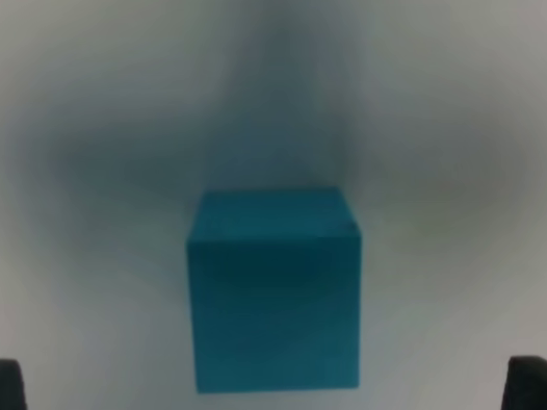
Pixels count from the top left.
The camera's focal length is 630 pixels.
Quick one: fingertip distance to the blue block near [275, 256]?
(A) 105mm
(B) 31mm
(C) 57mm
(B) 31mm
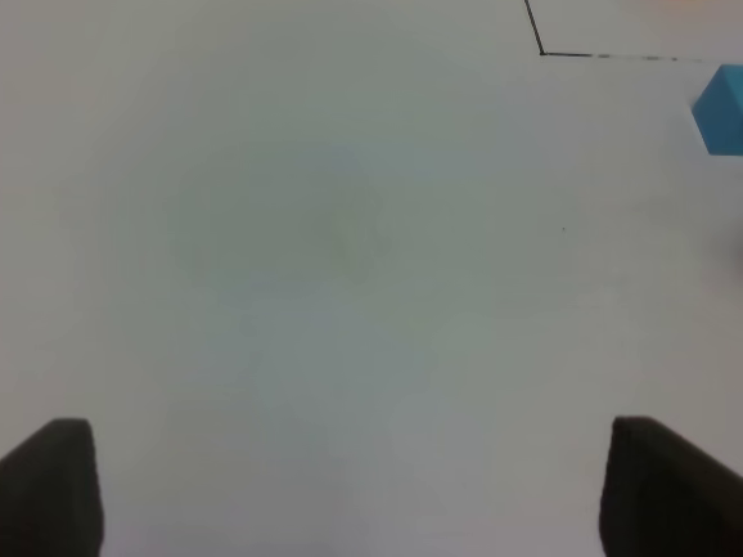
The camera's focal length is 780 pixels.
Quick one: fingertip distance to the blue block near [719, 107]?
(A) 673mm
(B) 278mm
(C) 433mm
(C) 433mm
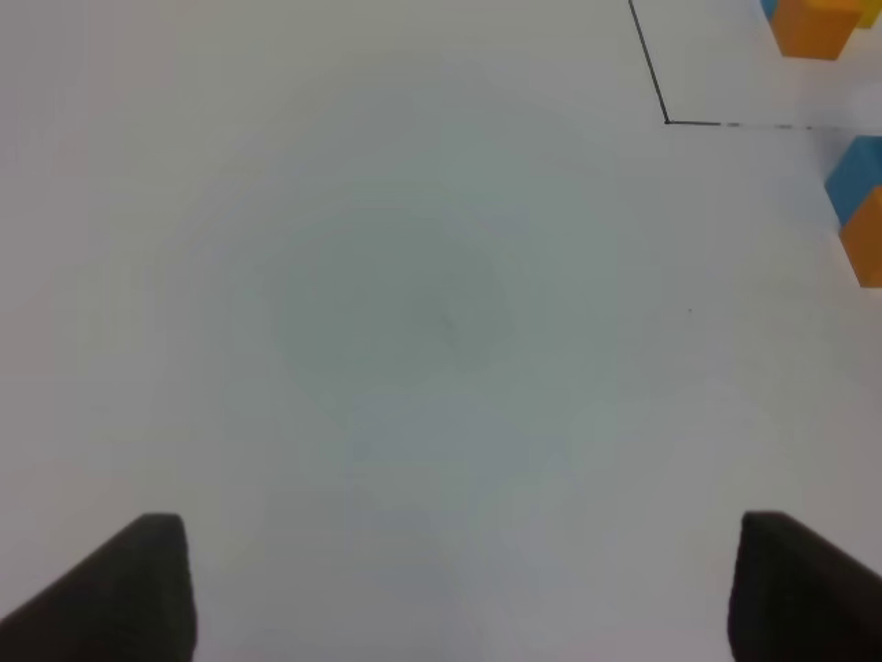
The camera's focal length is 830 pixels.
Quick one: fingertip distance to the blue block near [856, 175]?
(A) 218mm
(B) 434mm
(B) 434mm
